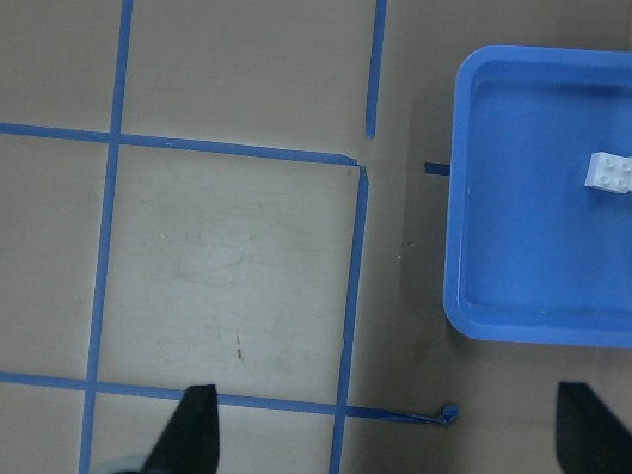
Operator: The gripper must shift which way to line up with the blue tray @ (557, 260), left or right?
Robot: right
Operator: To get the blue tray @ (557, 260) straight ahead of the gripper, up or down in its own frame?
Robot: down
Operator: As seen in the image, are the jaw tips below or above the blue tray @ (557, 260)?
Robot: below
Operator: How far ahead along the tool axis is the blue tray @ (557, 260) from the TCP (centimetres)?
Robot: about 36.2 centimetres
